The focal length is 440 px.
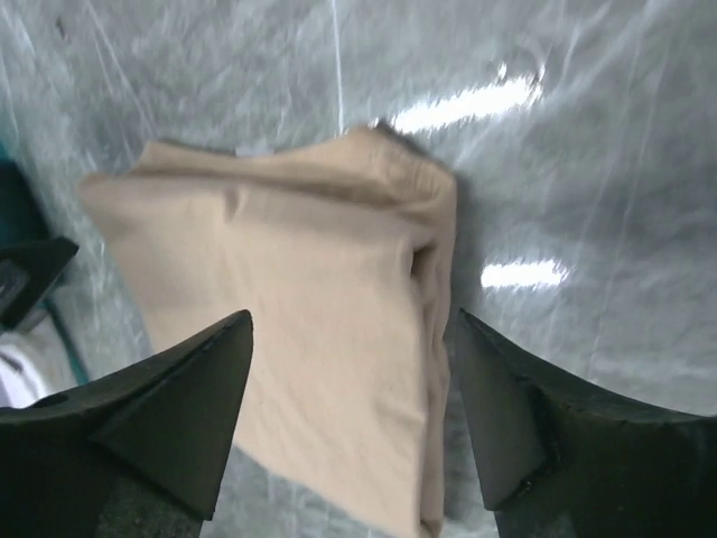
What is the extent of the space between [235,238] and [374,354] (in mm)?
92

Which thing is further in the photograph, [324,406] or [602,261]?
[324,406]

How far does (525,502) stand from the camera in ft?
0.27

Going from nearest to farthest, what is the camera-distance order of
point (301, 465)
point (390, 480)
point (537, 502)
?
point (537, 502) < point (390, 480) < point (301, 465)

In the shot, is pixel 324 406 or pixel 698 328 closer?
pixel 698 328

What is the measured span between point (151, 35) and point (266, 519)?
42.0 centimetres

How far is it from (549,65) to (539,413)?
4.94 inches

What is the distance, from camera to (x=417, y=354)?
18.9 cm

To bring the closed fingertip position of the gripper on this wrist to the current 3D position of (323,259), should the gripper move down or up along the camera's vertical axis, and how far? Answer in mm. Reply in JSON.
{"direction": "up", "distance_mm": 22}

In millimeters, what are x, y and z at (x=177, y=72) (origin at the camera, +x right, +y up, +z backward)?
(-112, 115, -257)

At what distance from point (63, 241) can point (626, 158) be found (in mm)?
350

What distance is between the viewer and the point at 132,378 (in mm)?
88

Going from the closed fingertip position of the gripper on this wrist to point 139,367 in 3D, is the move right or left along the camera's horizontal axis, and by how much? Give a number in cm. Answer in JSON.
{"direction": "left", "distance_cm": 4.4}

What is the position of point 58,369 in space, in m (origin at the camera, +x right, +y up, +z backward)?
(-0.391, -0.130, -0.553)

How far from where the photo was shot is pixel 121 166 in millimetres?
331

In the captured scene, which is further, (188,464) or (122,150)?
(122,150)

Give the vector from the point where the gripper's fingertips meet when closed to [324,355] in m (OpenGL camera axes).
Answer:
(-0.017, -0.027, -0.078)

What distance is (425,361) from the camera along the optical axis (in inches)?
7.57

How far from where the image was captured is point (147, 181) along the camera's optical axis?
0.850ft

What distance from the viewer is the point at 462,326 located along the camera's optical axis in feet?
0.45

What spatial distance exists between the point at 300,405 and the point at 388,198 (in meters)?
0.13

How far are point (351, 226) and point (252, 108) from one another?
4.03 inches

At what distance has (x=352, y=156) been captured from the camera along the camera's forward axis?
0.687ft

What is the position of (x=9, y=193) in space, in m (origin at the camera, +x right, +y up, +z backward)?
(-0.358, 0.073, -0.435)

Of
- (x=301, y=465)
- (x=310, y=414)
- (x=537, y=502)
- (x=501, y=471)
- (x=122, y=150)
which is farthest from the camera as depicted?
(x=122, y=150)

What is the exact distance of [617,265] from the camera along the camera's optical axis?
6.39 inches

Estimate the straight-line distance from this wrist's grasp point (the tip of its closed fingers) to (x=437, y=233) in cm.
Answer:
5.5
